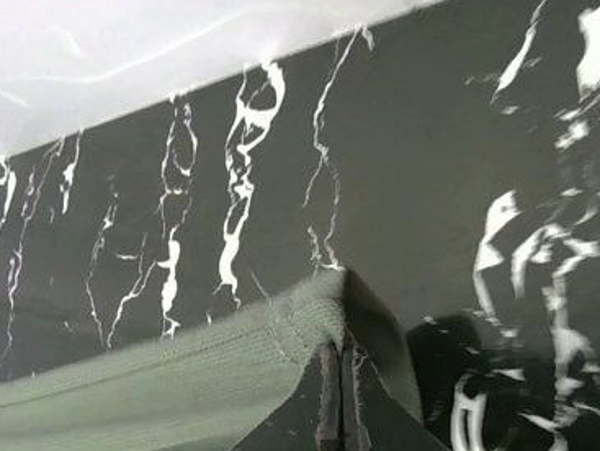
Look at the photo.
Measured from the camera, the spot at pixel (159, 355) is 240 millimeters away.
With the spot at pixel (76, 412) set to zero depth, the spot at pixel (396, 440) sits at -184 millimeters.
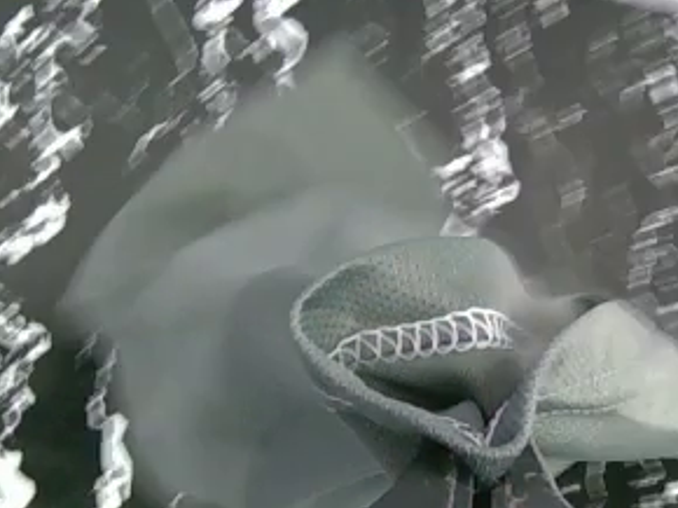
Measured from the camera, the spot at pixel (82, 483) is 490 millimeters away.
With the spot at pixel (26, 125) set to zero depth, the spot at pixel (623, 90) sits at 136 millimeters.
